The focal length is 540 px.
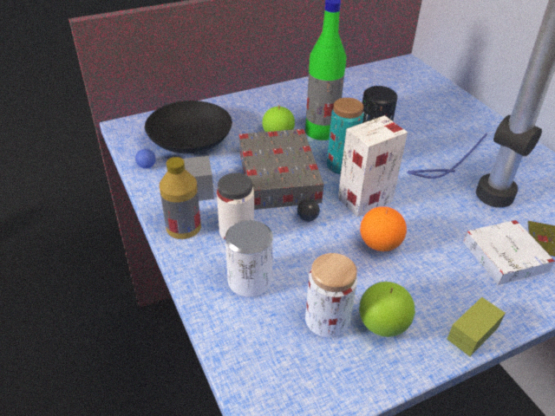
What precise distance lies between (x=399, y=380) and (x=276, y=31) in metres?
0.885

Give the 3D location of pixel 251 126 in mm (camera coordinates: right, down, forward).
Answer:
(-62, -191, 1256)

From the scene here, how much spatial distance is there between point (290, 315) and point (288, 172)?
0.306 m

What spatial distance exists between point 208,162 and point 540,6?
0.769 meters

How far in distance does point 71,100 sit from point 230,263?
2.109 meters

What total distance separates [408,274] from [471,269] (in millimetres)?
114

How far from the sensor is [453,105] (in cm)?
134.5

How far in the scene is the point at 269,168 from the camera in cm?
105.6

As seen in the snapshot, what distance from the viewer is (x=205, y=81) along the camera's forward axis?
4.306 ft

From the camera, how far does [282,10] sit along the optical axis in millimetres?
1286

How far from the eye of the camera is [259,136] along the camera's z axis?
1.138 meters

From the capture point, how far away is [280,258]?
945 millimetres

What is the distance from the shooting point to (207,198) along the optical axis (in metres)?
1.056

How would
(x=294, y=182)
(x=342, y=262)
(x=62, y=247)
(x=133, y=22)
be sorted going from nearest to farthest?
(x=342, y=262) < (x=294, y=182) < (x=133, y=22) < (x=62, y=247)

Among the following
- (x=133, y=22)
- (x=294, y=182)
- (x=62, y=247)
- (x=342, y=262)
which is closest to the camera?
(x=342, y=262)

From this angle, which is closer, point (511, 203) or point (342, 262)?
point (342, 262)

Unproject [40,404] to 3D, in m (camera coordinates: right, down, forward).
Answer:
(-0.643, 0.533, 1.462)

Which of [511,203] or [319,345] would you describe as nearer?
[319,345]

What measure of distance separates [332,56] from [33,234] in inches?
53.91

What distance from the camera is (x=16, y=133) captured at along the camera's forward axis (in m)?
2.413

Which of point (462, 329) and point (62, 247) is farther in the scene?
point (62, 247)

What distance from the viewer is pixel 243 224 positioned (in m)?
0.849

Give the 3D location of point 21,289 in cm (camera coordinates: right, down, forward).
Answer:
(-83.4, 26.7, 175.4)
